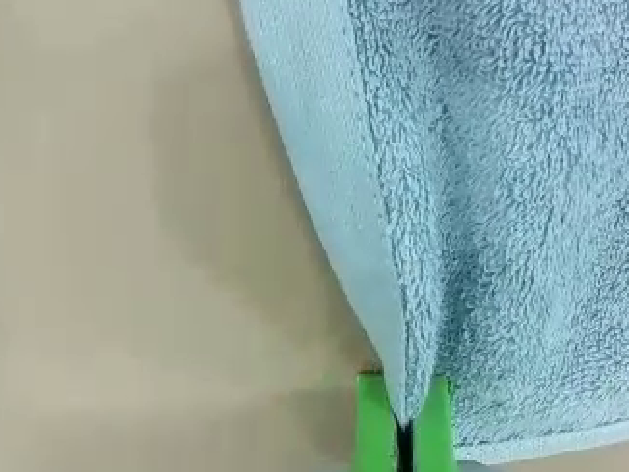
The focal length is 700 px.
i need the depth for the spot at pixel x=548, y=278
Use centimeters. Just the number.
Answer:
13.6
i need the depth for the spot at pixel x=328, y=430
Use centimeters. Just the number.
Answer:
15.7
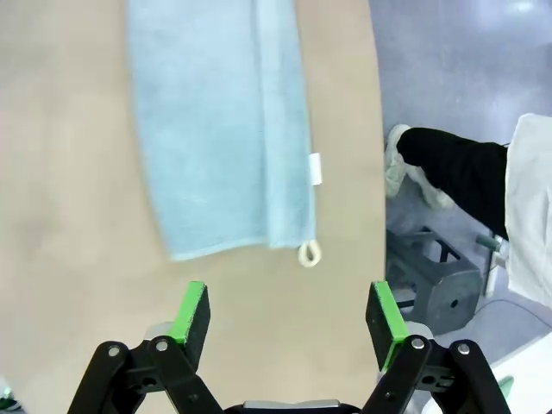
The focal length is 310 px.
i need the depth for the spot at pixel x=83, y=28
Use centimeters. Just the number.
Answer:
22.8
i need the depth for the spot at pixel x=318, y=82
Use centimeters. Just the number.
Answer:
28.3
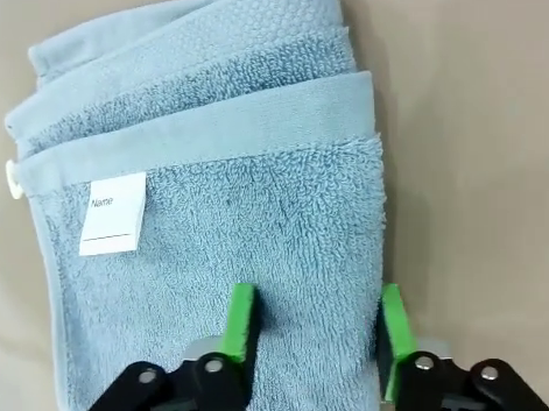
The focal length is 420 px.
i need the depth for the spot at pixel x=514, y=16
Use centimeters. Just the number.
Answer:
10.7
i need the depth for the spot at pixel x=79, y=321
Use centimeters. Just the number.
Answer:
19.2
